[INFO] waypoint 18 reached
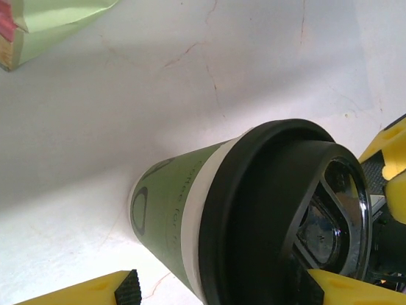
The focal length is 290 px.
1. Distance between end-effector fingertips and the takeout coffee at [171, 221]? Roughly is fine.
approx 33 millimeters
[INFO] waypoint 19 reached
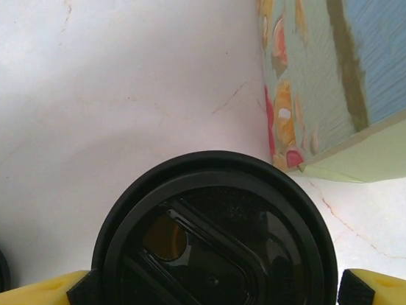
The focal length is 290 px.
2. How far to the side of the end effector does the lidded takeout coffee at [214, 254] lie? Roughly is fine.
Close to 1 millimeter left.
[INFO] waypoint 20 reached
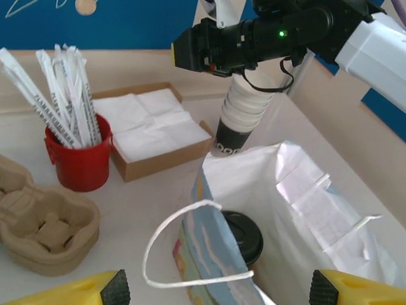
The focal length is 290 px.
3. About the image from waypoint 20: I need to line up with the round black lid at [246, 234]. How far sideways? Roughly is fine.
42 millimeters right to line up with the round black lid at [246, 234].
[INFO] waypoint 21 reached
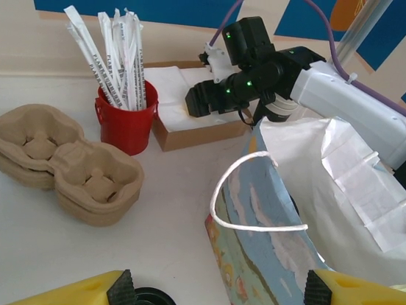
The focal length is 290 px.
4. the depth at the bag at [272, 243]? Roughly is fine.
Approximately 294 millimeters.
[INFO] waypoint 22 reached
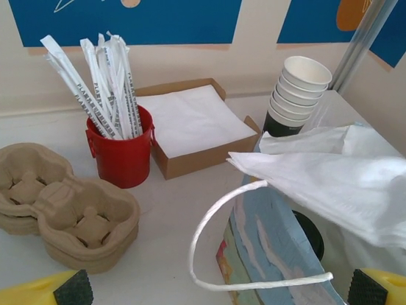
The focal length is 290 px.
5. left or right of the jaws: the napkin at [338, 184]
Should be right.
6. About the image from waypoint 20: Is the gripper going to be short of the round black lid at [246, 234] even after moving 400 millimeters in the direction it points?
no
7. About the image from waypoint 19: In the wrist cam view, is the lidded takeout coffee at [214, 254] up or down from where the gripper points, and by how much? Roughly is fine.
Shift 2 millimeters up to line up.
